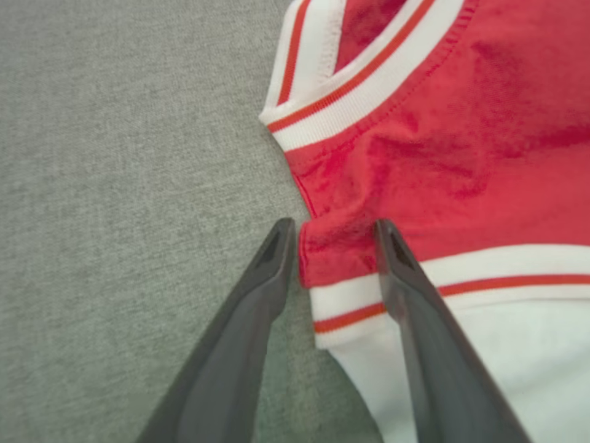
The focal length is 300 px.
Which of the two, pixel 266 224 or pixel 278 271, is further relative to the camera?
pixel 266 224

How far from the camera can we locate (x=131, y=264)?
0.103m

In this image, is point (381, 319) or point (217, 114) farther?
point (217, 114)

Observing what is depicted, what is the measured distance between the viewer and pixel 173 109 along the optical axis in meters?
0.124

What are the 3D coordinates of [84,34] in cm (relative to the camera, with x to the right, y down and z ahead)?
(-10.0, -8.9, 14.5)

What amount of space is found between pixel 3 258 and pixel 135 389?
63 mm

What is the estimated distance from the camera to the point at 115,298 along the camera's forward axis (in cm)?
10.0

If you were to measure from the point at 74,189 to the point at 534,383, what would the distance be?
6.63 inches

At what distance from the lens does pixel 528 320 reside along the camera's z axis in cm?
9.0

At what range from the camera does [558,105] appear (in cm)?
9.4

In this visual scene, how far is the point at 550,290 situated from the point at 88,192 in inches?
6.46

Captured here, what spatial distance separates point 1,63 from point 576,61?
23.7cm

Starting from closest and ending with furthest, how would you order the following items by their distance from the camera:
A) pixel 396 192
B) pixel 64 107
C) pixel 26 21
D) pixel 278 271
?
1. pixel 278 271
2. pixel 396 192
3. pixel 64 107
4. pixel 26 21

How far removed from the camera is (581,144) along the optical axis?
0.348 feet

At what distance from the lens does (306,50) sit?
10.2 cm

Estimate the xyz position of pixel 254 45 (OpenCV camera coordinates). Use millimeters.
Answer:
(-19, -81, 137)

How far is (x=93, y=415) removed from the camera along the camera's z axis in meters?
0.090

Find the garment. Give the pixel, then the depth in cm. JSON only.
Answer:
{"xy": [485, 154], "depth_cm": 10.3}
